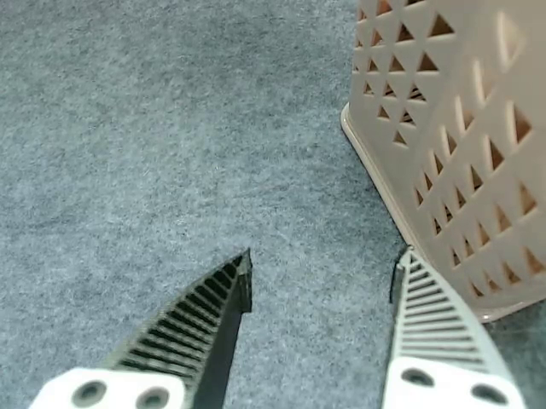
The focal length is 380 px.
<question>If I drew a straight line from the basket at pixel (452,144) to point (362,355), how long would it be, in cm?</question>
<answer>10.7 cm</answer>
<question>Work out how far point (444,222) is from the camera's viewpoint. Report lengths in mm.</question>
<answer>156 mm</answer>
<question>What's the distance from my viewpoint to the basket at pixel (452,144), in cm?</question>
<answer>13.1 cm</answer>
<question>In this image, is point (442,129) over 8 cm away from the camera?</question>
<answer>yes</answer>
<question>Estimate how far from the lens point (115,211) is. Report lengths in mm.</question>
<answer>229 mm</answer>
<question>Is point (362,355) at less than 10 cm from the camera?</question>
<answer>no</answer>
